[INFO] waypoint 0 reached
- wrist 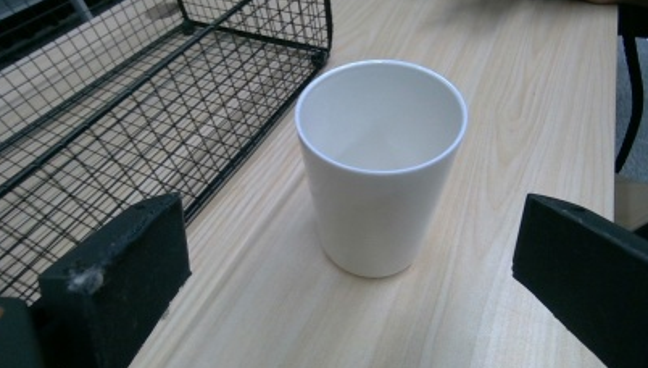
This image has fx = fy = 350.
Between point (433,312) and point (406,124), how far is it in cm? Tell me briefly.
10.2 centimeters or so.
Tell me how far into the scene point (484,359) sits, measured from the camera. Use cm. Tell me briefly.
Maybe 17.5 centimeters.
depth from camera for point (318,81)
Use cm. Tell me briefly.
Point (318,81) sits about 16.4 centimeters away.
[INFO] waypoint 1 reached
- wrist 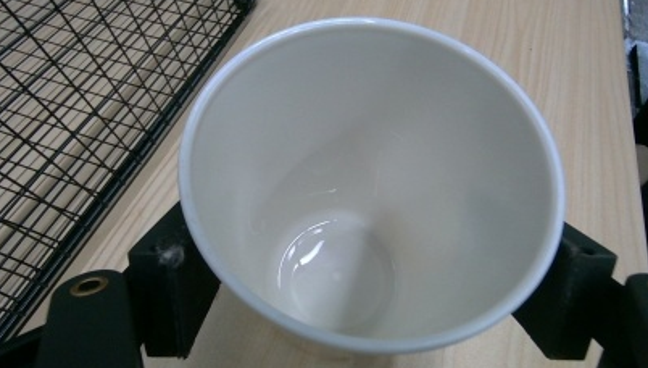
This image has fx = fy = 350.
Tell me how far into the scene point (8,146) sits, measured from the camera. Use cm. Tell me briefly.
Somewhere near 18.0 centimeters.
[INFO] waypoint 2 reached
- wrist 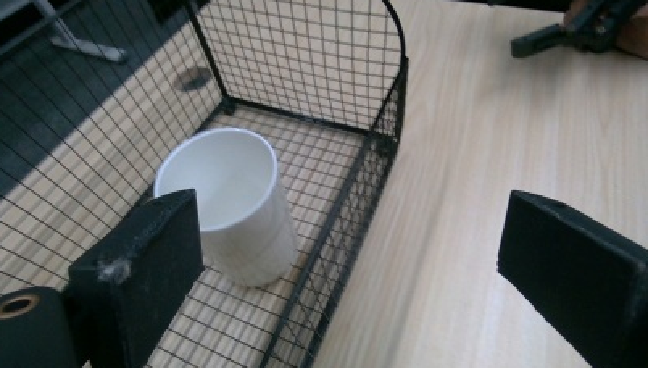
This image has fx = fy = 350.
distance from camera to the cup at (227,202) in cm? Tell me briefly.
The camera is 27.3 centimeters from the cup at (227,202).
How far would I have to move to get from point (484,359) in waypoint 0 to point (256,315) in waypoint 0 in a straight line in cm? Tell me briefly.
They're about 12.0 centimeters apart.
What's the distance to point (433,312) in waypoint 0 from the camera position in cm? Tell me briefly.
Close to 19.1 centimeters.
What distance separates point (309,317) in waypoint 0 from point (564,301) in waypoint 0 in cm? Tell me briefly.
That's roughly 13.9 centimeters.
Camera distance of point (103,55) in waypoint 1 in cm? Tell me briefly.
I'd say 21.7 centimeters.
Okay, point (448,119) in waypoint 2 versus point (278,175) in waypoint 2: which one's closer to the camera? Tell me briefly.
Point (278,175) in waypoint 2 is closest.
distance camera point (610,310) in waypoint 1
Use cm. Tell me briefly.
It's 6.5 centimeters away.
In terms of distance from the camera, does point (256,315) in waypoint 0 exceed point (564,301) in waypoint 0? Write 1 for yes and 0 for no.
1
